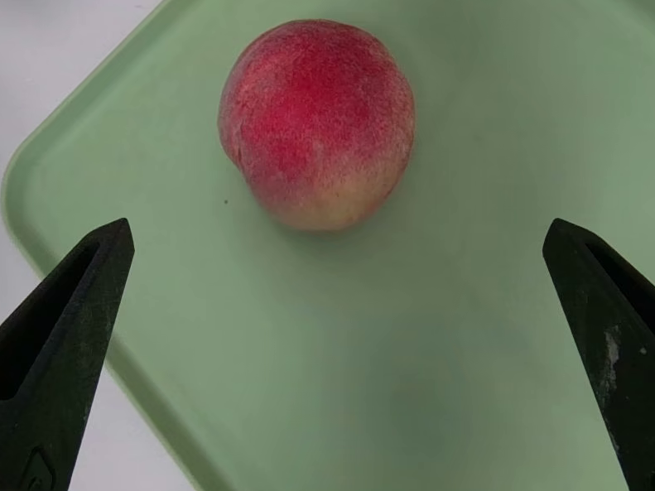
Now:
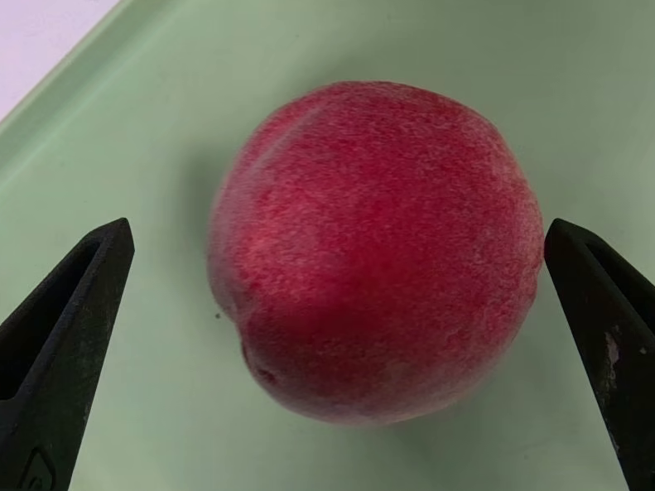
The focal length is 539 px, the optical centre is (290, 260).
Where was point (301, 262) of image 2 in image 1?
[267, 92]
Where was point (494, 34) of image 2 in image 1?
[399, 8]
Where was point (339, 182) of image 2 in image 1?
[286, 52]
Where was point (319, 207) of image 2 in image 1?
[275, 64]
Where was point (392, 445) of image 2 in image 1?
[347, 275]
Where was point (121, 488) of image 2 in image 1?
[162, 327]
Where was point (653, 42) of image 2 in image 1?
[497, 5]
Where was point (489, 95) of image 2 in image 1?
[398, 45]
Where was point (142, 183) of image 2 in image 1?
[175, 120]
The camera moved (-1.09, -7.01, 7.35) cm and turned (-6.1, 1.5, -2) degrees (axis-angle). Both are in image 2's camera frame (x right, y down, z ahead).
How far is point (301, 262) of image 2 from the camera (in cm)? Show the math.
Same point in image 1: (267, 92)
Lens distortion: small
Corrected for the turn = (267, 92) rotated by (6.1, -1.5, 2) degrees = (259, 25)
Parallax in y = 25 - 262 = -237 px
Pixels from centre = 25 - 260 = -235 px
Depth = (focal length · move down - pixels from centre · move ahead) / parallax = (539 · (-7.01) - (-235) · 7.35) / (-237) = (-3778.39 - (-1727.25)) / (-237) = -2051.14 / (-237) = 8.7 cm
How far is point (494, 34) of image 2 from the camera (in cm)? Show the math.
Same point in image 1: (399, 8)
Lens distortion: small
Corrected for the turn = (399, 8) rotated by (6.1, -1.5, 2) degrees = (400, -60)
Parallax in x = 400 - 494 = -94 px
Pixels from centre = 400 - 290 = 110 px
Depth = (focal length · move right - pixels from centre · move ahead) / parallax = (539 · (-1.09) - 110 · 7.35) / (-94) = (-587.51 - 808.5) / (-94) = -1396.01 / (-94) = 14.9 cm
